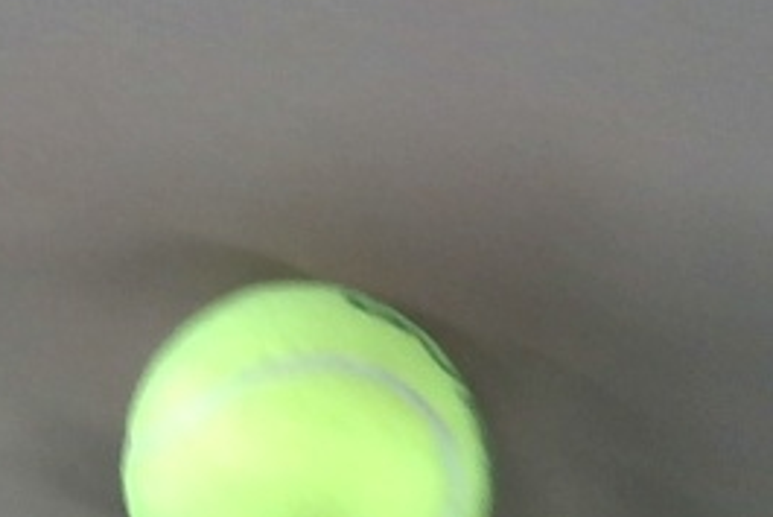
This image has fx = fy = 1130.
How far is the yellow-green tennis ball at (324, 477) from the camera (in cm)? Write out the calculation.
Physical size ≈ 6.6 cm
Edges: (123, 477), (488, 477)
Apparent size = 488 − 123 = 365 px
Depth = focal length × physical size / apparent size = 1130 × 6.6 / 365 = 20.4 cm
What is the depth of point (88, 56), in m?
0.237
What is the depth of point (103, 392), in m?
0.251
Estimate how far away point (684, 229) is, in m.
0.231
